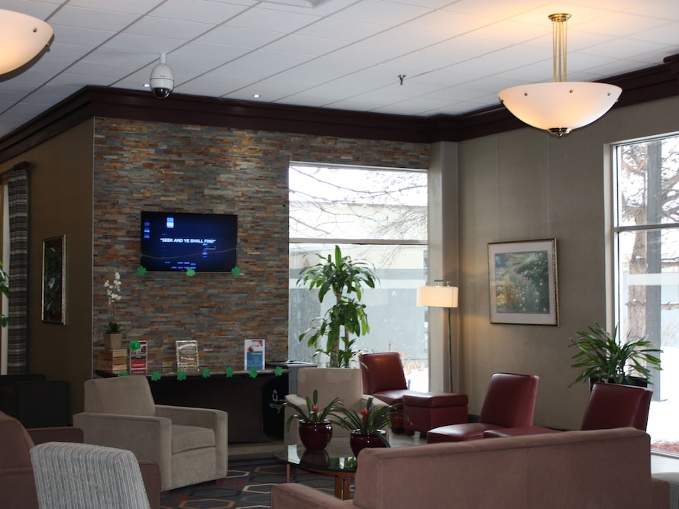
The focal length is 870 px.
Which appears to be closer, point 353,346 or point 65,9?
point 65,9

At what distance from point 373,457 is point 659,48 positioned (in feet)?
17.0

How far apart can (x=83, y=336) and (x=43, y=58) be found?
281cm

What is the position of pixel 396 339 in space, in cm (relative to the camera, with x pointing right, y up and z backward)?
(68, -101, -1033)

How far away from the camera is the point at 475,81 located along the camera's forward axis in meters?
8.32

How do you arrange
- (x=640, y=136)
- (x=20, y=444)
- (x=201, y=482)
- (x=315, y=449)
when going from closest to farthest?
(x=20, y=444) → (x=315, y=449) → (x=201, y=482) → (x=640, y=136)

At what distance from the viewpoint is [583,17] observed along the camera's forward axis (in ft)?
20.7

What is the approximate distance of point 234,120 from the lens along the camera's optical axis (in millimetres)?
9124

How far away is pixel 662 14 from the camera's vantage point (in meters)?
6.21

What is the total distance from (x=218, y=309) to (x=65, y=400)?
1.82m

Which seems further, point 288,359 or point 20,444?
point 288,359

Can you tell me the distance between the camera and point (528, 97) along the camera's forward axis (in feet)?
19.4

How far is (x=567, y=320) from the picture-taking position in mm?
8831

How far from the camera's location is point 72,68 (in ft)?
25.4

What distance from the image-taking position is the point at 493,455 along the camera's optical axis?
364 centimetres

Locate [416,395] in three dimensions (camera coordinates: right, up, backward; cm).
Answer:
(79, -145, -890)

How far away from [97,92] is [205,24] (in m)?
2.40

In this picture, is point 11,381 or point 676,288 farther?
point 11,381

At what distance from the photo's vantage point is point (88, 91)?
844 cm

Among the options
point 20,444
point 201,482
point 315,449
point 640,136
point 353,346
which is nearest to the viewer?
point 20,444

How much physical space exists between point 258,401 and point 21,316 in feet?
12.6

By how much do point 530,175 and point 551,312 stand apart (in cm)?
150

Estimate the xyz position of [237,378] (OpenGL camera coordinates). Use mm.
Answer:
(-1013, -1224, -8623)
